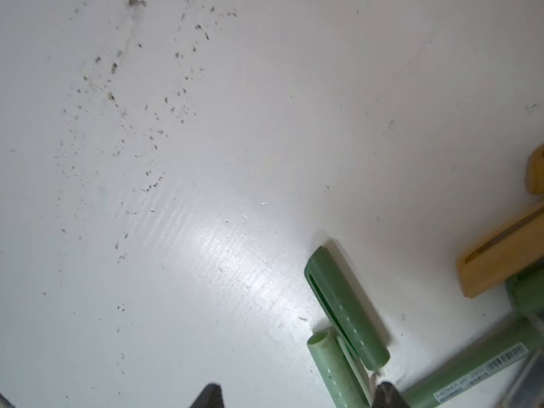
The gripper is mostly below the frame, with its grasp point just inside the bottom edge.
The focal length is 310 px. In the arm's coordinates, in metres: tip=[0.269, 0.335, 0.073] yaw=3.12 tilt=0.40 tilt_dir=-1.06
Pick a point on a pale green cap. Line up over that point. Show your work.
Pale green cap: pixel (343, 392)
Where the gripper would land: (321, 313)
Gap right in the image ≈ 0.012 m
Gap up in the image ≈ -0.032 m
Image right, in the arm's axes = (cos(yaw), sin(yaw)) = (cos(3.12), sin(3.12)) = (-1.000, 0.022)
Image up, in the arm's axes = (-sin(yaw), cos(yaw)) = (-0.022, -1.000)
Move = gap right × image right + gap up × image up = 0.012 × (-1.000, 0.022) + (-0.032) × (-0.022, -1.000) = (-0.011, 0.032) m
New position = tip + move = (0.269, 0.335) + (-0.011, 0.032) = (0.258, 0.367) m
Length of the move = √((-0.011)² + 0.032²) = 0.034 m
Lined up to begin with (within 0.02 m)? 0.034 ≥ 0.02, so no
